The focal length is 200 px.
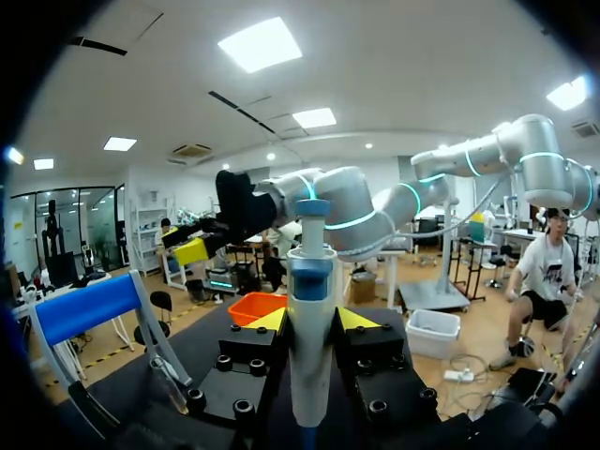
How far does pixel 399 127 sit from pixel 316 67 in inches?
88.51

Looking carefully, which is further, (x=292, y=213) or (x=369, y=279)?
(x=369, y=279)

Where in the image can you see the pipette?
(311, 280)

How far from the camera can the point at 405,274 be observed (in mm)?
3073

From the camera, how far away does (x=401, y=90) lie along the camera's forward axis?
6.045ft

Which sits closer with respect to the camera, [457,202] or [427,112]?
[457,202]

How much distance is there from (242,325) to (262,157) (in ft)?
15.65

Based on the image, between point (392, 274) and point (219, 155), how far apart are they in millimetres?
4384

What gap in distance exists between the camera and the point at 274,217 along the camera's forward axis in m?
0.35

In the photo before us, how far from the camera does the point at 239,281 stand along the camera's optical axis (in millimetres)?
2619

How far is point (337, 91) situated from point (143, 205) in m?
4.53

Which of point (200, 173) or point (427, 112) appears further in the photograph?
point (200, 173)

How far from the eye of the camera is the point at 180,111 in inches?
73.52

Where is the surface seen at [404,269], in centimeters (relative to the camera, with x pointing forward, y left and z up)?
(333.3, -174.7, -65.0)

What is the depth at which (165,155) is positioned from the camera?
3.25m

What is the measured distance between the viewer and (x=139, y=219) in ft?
10.70

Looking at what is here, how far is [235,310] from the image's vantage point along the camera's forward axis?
0.55 metres

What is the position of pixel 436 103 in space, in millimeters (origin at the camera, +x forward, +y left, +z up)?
(1956, -1819, 1873)
